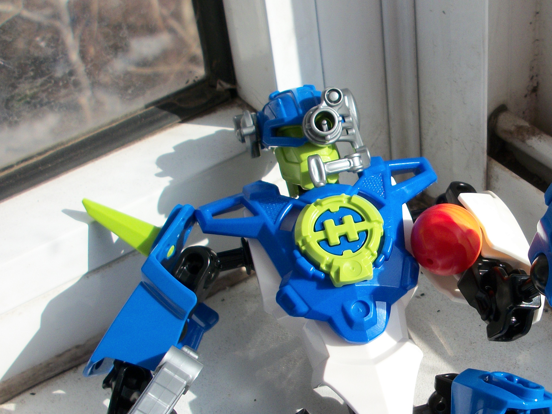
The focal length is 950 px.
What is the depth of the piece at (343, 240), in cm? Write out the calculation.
Edge pixels: (338, 195), (338, 287)
Actual size ≈ 2.2 cm
Size in the image = 287 − 195 = 92 px
Depth = focal length × actual size ÷ size in the image = 950 × 2.2 ÷ 92 = 22.7 cm
